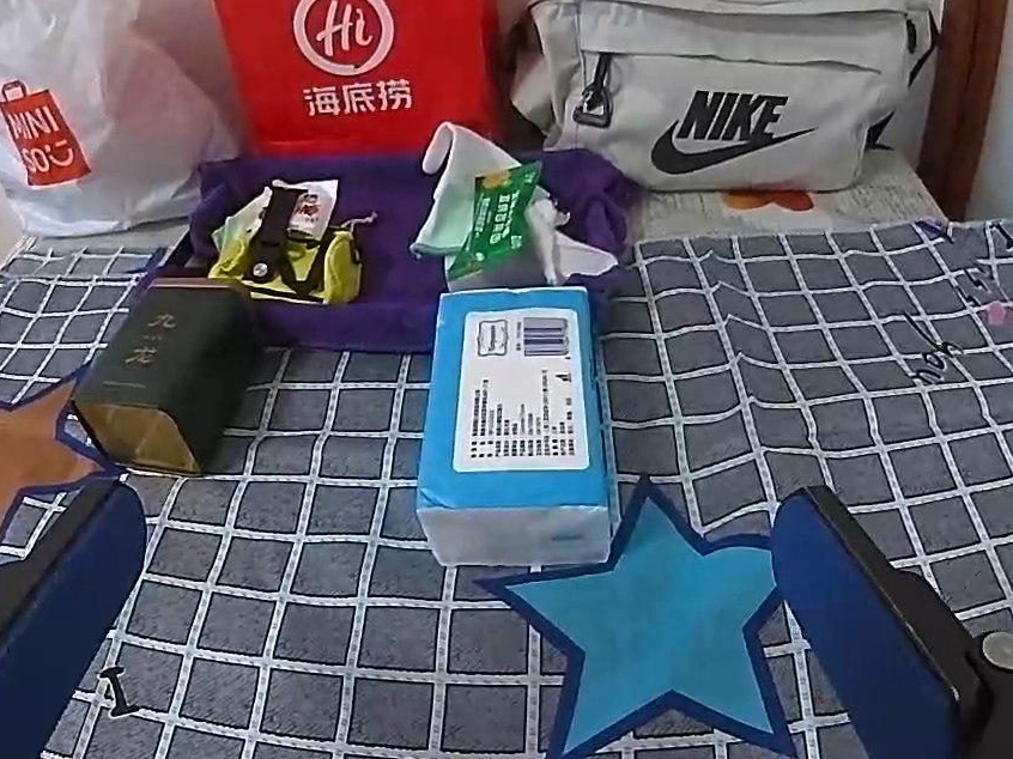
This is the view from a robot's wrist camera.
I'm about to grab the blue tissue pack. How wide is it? 0.089 m
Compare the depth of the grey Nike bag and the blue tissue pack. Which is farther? the grey Nike bag
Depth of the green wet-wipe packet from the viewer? 0.535 m
